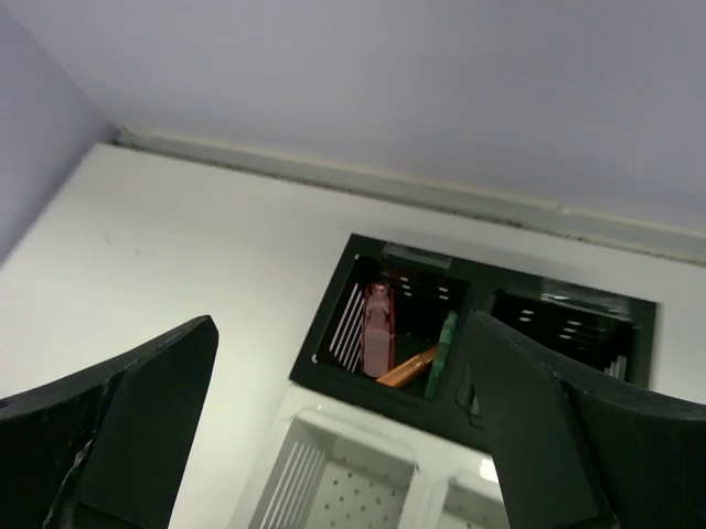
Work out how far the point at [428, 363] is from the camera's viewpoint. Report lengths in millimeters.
331 mm
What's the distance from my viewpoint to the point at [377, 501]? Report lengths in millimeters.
314 mm
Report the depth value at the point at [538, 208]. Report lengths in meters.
0.443 m
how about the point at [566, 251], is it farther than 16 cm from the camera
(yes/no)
yes
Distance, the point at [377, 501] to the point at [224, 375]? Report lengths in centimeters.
18.3 cm
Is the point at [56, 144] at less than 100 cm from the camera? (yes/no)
yes
